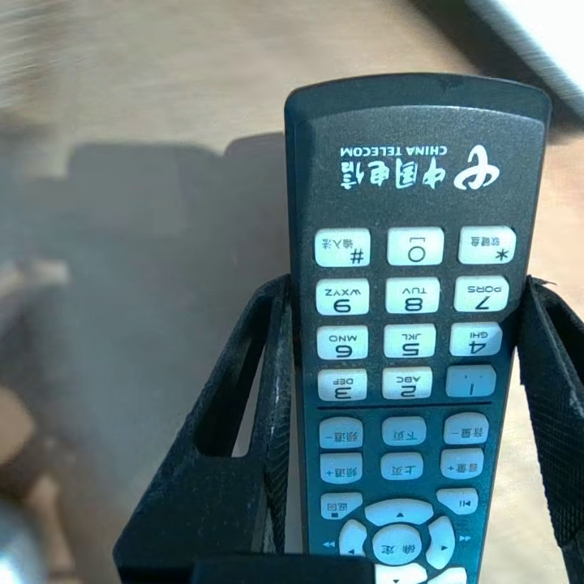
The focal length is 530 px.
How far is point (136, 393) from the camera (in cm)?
18.8
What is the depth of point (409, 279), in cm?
10.3
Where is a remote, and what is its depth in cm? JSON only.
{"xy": [416, 151], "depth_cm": 9.4}
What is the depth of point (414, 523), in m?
0.119
